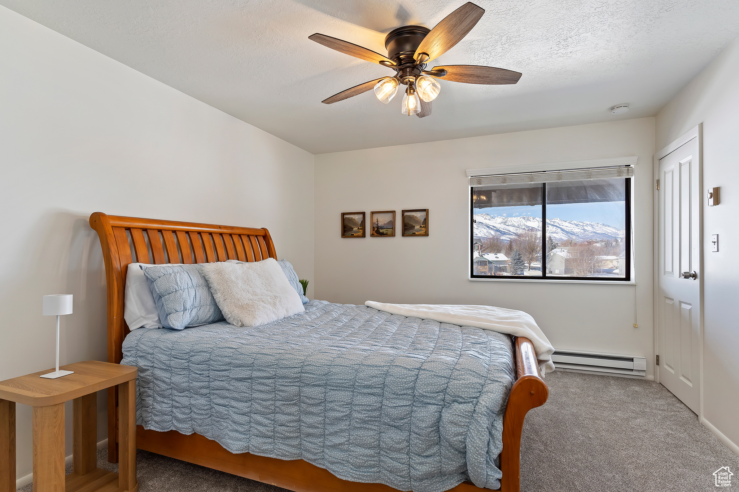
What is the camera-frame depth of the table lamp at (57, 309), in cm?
166.0
